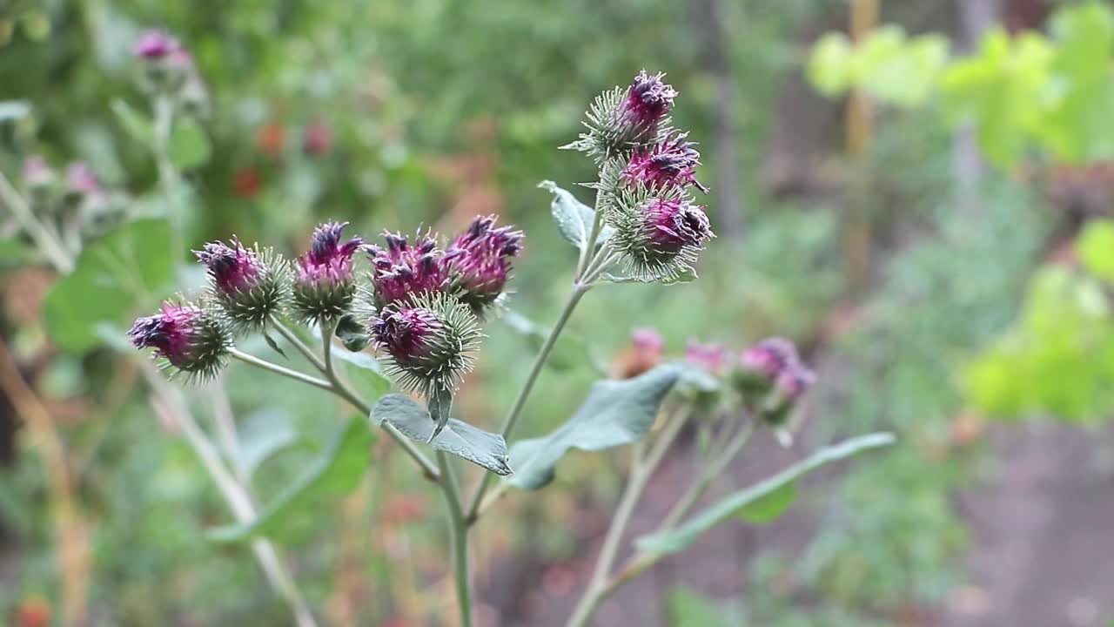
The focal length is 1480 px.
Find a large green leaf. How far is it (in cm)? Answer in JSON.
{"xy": [756, 495], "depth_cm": 39.8}
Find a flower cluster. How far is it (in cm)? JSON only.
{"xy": [647, 179], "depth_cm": 32.9}
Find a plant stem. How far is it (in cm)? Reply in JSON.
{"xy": [529, 388], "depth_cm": 33.8}
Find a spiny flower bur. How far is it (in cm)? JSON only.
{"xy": [426, 341], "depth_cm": 31.7}
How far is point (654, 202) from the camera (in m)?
0.33
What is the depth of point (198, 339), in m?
0.33
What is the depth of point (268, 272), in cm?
33.5
